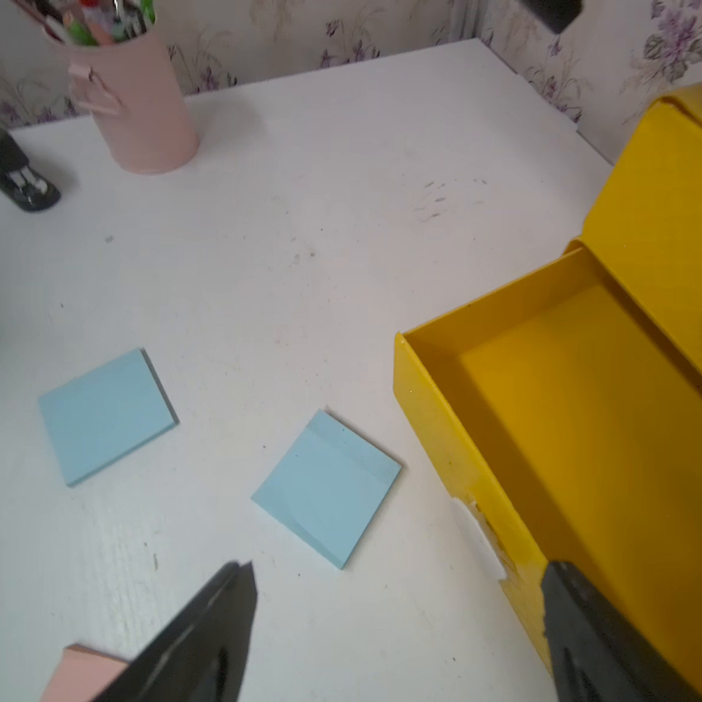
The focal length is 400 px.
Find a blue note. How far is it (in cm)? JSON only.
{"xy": [325, 487], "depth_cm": 28.9}
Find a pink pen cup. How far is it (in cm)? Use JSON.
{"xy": [123, 83], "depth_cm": 36.0}
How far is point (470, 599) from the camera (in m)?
0.27
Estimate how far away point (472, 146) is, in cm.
50.3
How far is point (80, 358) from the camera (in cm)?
33.0
